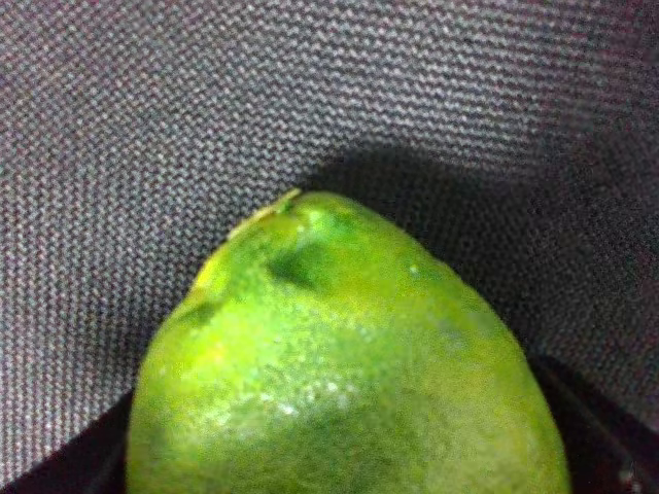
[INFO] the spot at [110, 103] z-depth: 104mm
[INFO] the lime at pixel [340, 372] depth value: 76mm
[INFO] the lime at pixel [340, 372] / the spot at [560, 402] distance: 39mm
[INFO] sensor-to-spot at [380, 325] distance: 79mm
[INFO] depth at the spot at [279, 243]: 84mm
